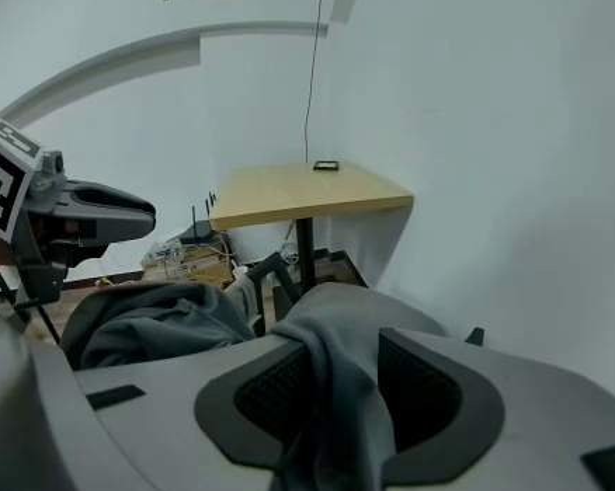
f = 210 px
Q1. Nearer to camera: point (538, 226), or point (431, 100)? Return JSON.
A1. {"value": "point (538, 226)"}

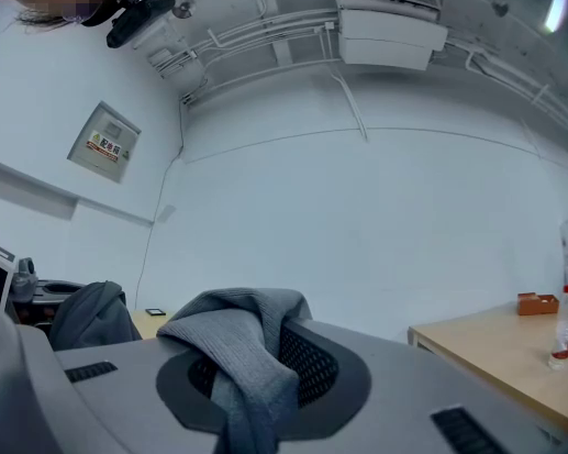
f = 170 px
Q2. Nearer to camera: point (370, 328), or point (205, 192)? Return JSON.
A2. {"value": "point (370, 328)"}

